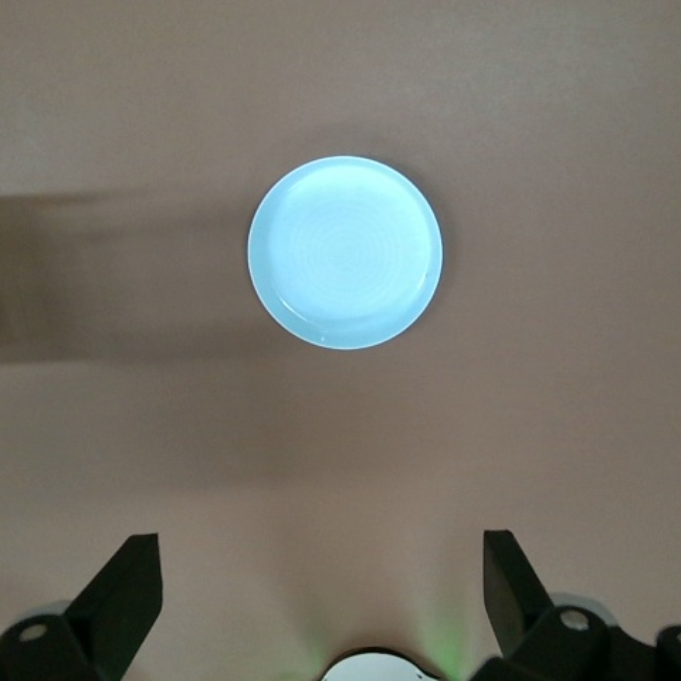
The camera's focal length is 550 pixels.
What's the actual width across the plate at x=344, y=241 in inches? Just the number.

7.2

